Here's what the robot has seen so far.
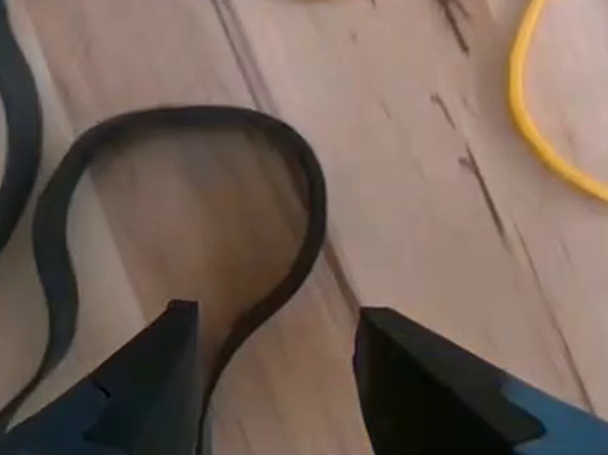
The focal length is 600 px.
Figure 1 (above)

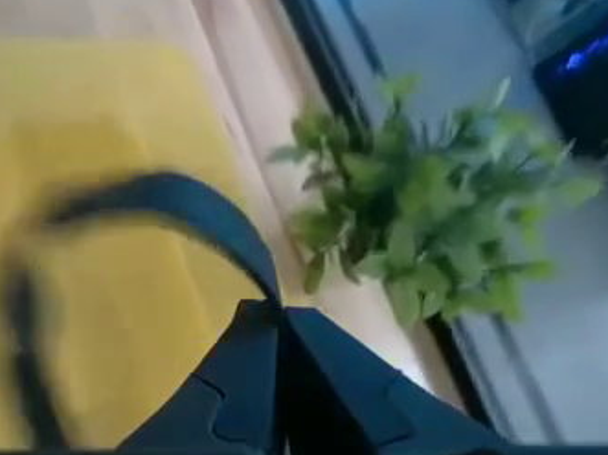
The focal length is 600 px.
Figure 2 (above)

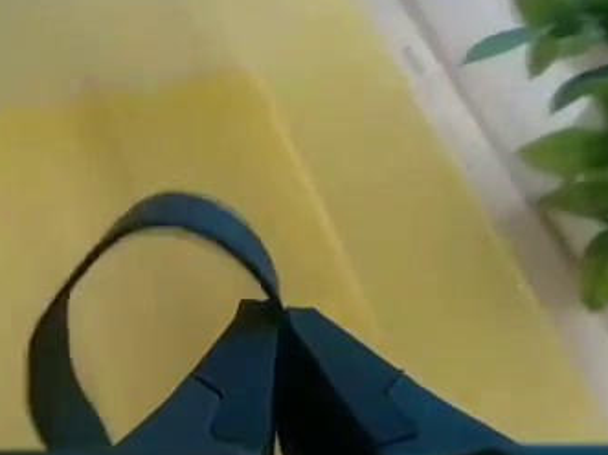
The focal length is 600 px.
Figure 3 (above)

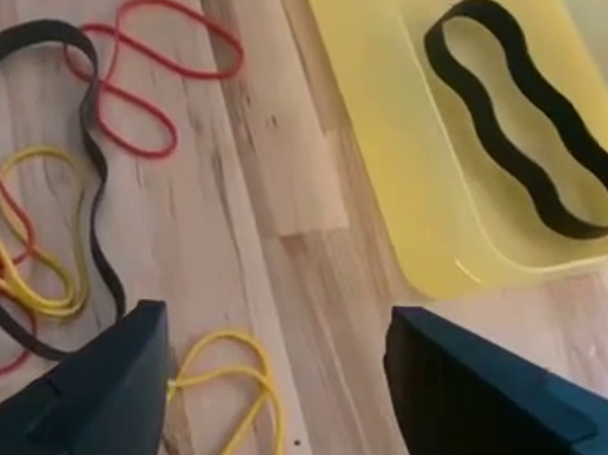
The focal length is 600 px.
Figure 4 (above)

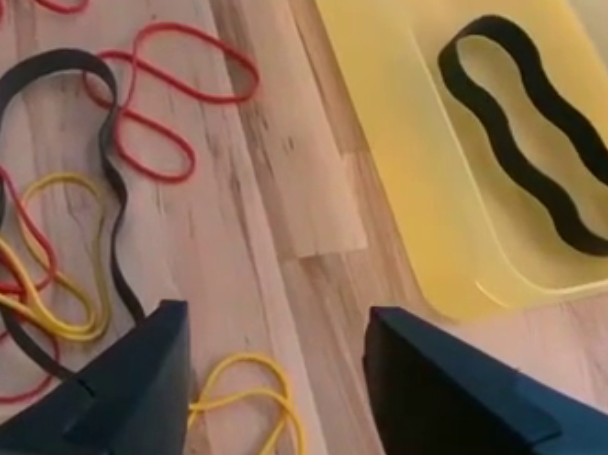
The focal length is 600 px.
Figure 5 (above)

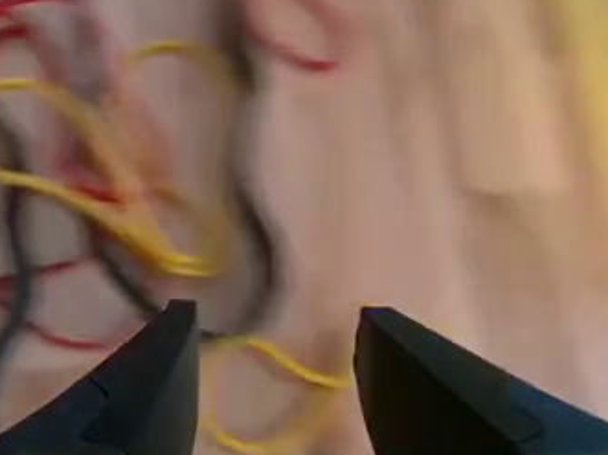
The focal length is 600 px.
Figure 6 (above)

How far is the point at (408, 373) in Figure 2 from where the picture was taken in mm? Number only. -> 426
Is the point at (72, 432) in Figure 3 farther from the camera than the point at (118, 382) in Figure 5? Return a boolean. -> true
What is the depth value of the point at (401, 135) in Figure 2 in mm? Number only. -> 332
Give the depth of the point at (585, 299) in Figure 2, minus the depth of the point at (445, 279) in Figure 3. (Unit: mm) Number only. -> 2232
